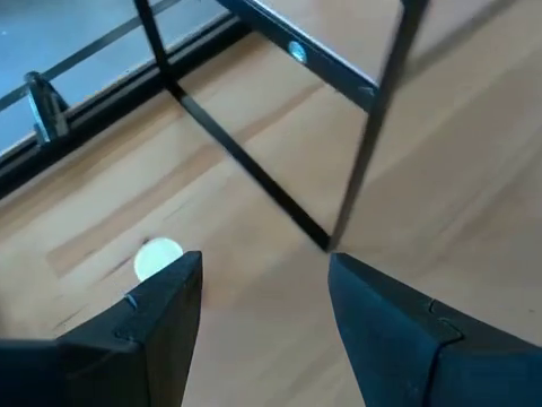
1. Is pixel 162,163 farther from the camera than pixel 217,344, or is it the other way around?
Pixel 162,163.
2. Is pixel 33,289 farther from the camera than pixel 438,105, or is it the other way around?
Pixel 438,105.
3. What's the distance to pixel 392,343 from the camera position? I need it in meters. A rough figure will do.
0.07m.
